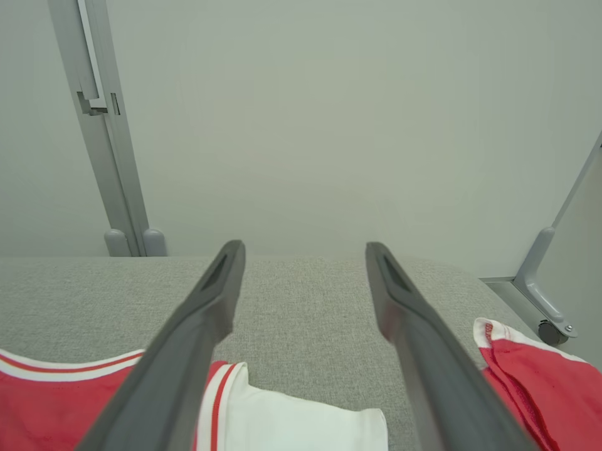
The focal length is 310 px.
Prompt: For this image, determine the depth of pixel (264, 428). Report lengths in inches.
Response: 7.7

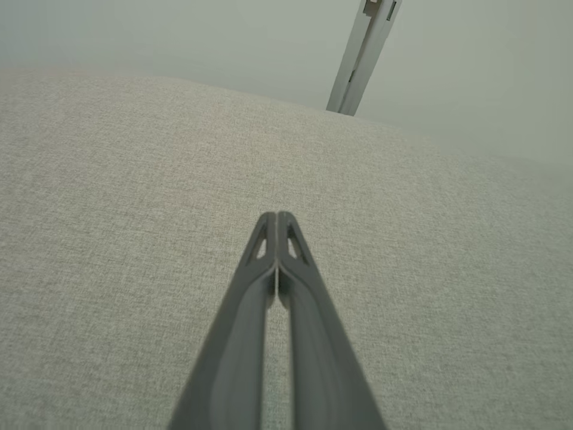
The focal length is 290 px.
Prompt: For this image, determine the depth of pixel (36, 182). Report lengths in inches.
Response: 7.5

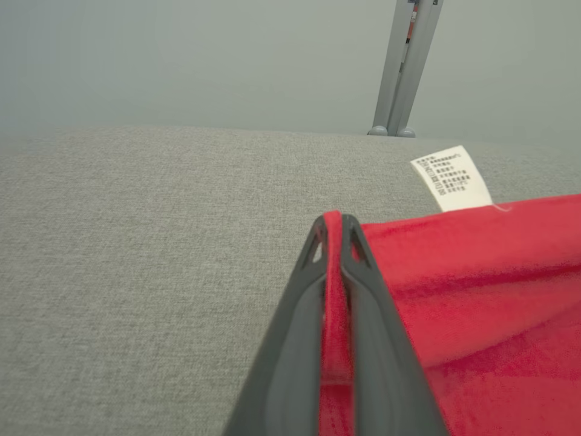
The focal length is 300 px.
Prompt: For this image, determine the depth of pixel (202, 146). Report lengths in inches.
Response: 11.1

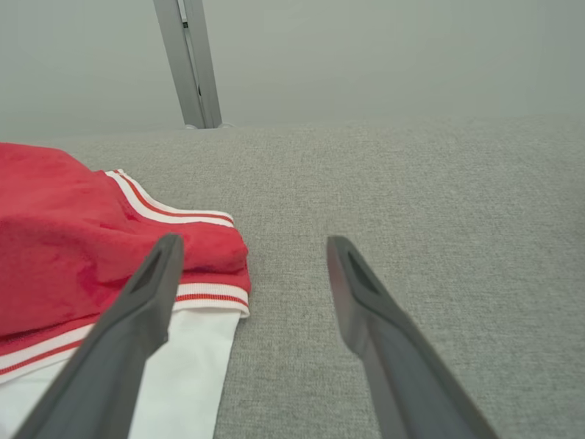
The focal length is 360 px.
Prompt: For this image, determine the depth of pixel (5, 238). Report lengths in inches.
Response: 6.2

